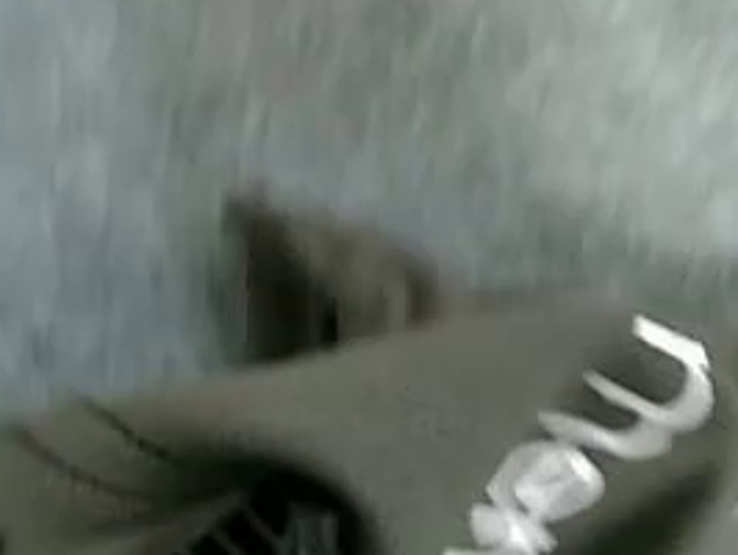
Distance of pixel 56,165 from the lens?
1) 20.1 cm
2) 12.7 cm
1) 20.1 cm
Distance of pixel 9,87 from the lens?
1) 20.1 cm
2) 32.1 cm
1) 20.1 cm
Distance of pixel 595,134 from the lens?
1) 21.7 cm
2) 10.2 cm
1) 21.7 cm
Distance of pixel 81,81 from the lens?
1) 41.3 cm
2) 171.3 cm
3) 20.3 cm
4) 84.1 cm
3) 20.3 cm
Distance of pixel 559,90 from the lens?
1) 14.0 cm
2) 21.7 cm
2) 21.7 cm
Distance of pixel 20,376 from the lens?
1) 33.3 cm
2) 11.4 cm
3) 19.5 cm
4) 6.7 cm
3) 19.5 cm
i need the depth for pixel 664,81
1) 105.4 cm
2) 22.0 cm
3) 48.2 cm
2) 22.0 cm
